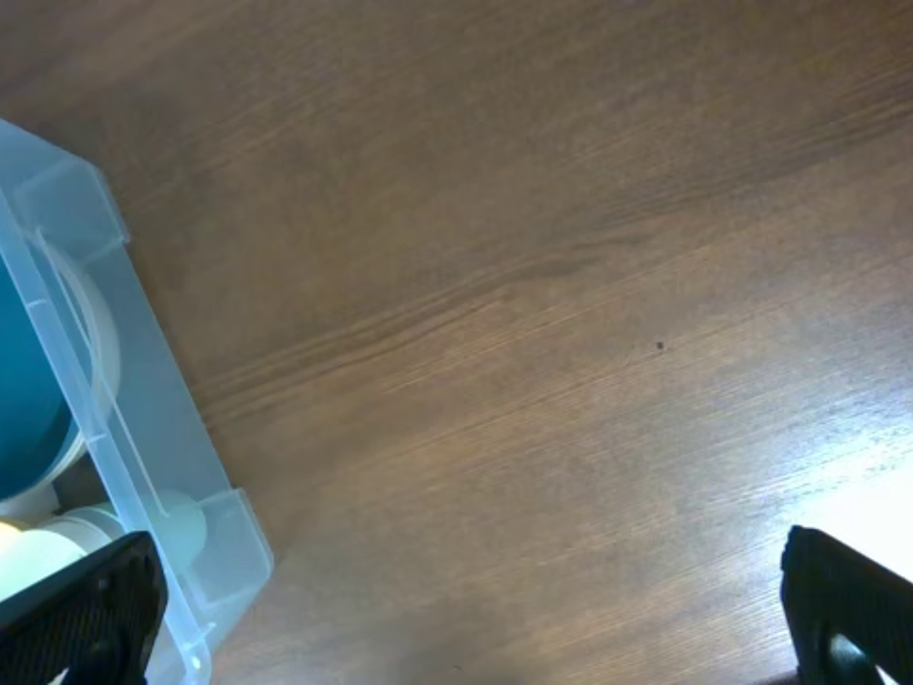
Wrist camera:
To line up with the container at [145, 446], the gripper must shift left.
The container at [145, 446] lies at roughly thirty-eight centimetres from the camera.
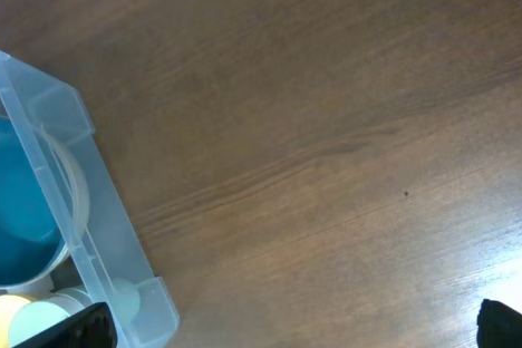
To line up with the container at [49, 104], the gripper must shift left.
The container at [49, 104] lies at roughly forty centimetres from the camera.
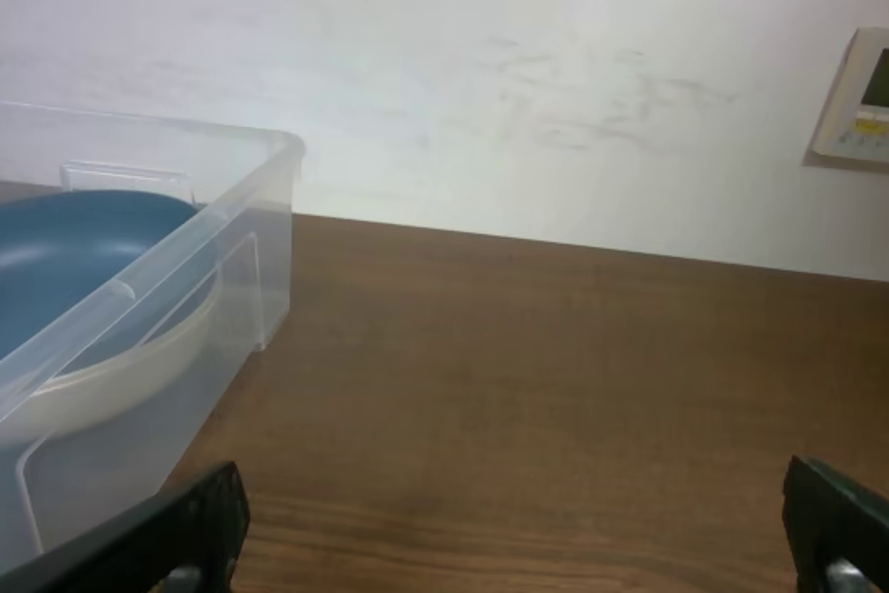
To line up with the container at [91, 422], the gripper must shift left.
The container at [91, 422] lies at roughly twenty centimetres from the camera.
